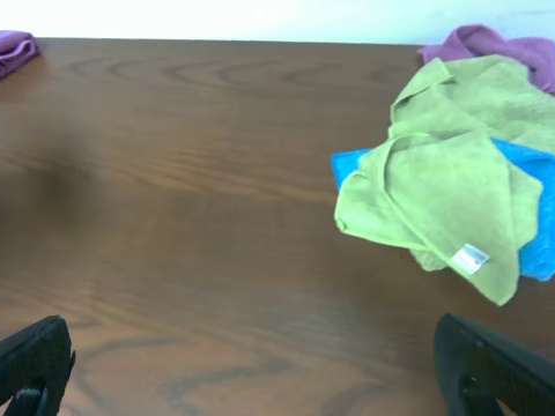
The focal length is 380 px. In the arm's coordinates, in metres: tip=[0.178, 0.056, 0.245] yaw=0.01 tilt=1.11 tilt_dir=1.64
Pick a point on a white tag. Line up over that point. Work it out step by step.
White tag: at (470, 259)
Going straight down, the gripper lands: below the picture
Error right in the picture ~ 0.172 m
Error up in the picture ~ 0.141 m
Picture right, in the arm's axes = (cos(yaw), sin(yaw)) = (cos(0.01), sin(0.01)) = (1.000, 0.010)
Picture up, in the arm's axes = (-sin(yaw), cos(yaw)) = (-0.010, 1.000)
Move = error right * picture right + error up * picture up = 0.172 * (1.000, 0.010) + 0.141 * (-0.010, 1.000) = (0.171, 0.143) m
New position = tip + move = (0.178, 0.056) + (0.171, 0.143) = (0.349, 0.199) m
Length of the move = sqrt(0.171**2 + 0.143**2) = 0.223 m
Already lined up (within 0.02 m)? 0.223 >= 0.02, so no
